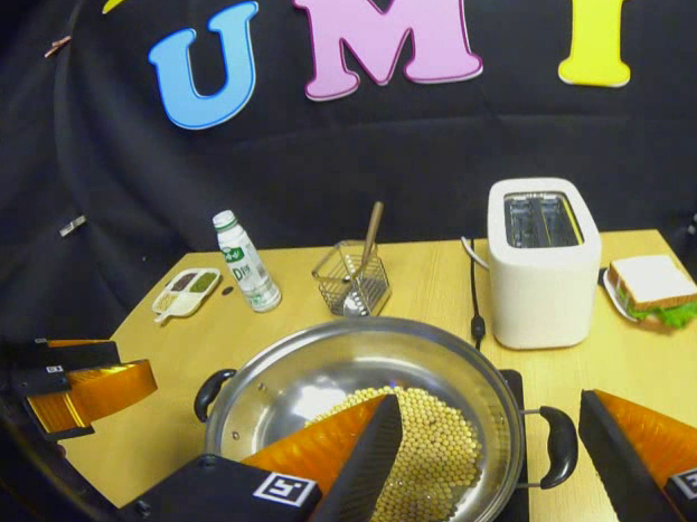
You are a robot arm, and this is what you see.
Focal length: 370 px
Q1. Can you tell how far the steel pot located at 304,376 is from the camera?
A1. 31.8 cm.

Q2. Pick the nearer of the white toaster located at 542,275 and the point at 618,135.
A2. The white toaster located at 542,275.

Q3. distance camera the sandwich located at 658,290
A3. 33.3 cm.

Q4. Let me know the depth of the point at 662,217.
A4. 64.3 cm.

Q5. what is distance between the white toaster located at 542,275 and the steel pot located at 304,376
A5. 26.0 cm.

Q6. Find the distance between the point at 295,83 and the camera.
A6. 70.6 cm.

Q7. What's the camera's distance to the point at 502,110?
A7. 62.6 cm.

